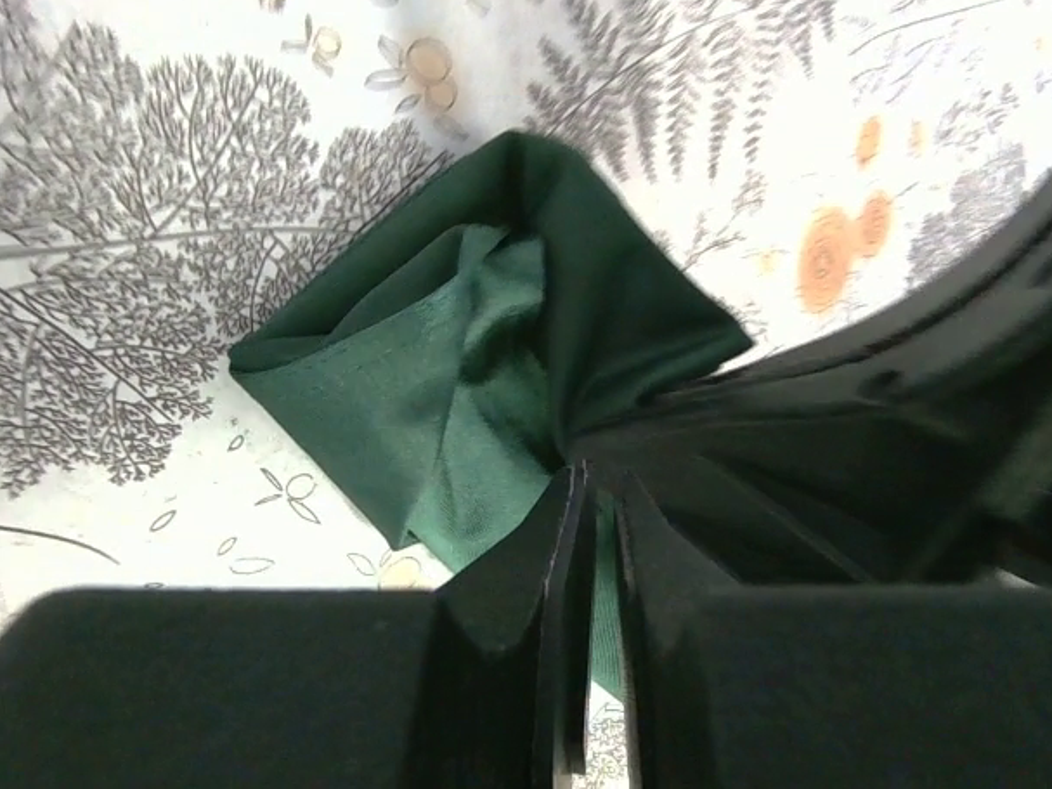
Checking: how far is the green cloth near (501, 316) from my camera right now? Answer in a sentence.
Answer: The z-distance from the camera to the green cloth near (501, 316) is 17.3 centimeters.
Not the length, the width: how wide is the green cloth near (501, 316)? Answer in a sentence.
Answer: To fit around the green cloth near (501, 316), the fingers should spread 9.2 centimeters.
